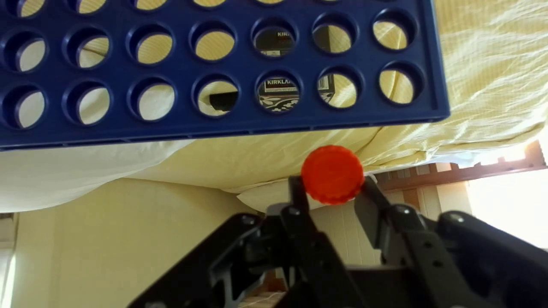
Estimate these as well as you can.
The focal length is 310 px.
What's the z-distance of the blue gameboard at pixel (244, 64) from the camera? Measure in centimetres. Reply in plain English.
Answer:
The camera depth at the blue gameboard at pixel (244, 64) is 17.9 cm.
please estimate depth for the orange chip at pixel (332, 173)
Measure in centimetres. Reply in plain English.
Answer:
The estimated depth of the orange chip at pixel (332, 173) from the camera is 15.4 cm.
If I'm looking through this camera, how far away is the spot at (356, 258)? Measure in centimetres. Reply in plain English.
Answer:
The spot at (356, 258) appears at a camera distance of 174.7 cm.
I need the depth offset of the spot at (362, 126) relative to the spot at (309, 265), please. Measure in centimetres. Reply in plain English.
Answer:
The range offset of the spot at (362, 126) beyond the spot at (309, 265) is 9.9 cm.
Give the 3D distance separating the blue gameboard at pixel (244, 64) and the orange chip at pixel (332, 173). Measure in centimetres. Reply in plain English.
Answer:
The orange chip at pixel (332, 173) lies at a distance from the blue gameboard at pixel (244, 64) of about 8.0 cm.
The spot at (44, 235) or the spot at (505, 87): which one is farther away from the camera? Reply in plain English.
Answer:
Comparing the spot at (505, 87) and the spot at (44, 235), the more distant object is the spot at (44, 235).
depth of the spot at (496, 188)
Measure in centimetres. Reply in plain English.
Answer:
From where the picture was taken, the spot at (496, 188) is about 142.8 cm away.
